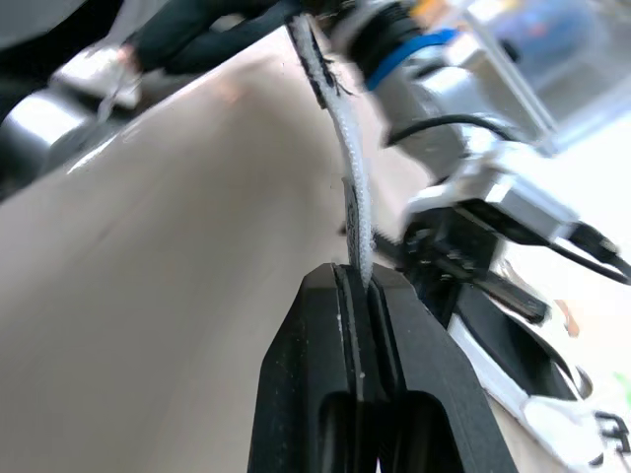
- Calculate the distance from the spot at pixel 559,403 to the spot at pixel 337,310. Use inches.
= 12.5
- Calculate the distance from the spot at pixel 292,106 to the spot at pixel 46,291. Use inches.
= 9.0
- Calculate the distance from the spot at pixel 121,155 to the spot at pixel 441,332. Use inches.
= 5.9
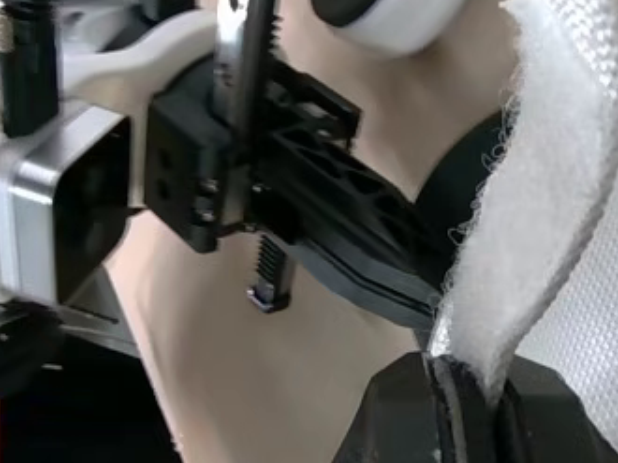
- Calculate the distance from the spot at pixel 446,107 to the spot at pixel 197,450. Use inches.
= 7.3
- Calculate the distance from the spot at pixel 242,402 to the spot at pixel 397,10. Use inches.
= 6.5
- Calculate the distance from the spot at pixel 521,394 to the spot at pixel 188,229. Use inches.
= 6.0
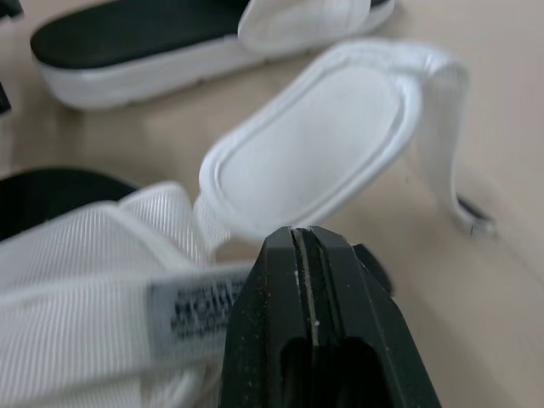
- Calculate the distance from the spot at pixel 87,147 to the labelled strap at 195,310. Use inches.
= 5.8
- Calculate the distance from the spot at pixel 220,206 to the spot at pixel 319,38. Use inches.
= 6.2
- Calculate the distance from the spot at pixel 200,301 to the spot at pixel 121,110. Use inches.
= 6.3
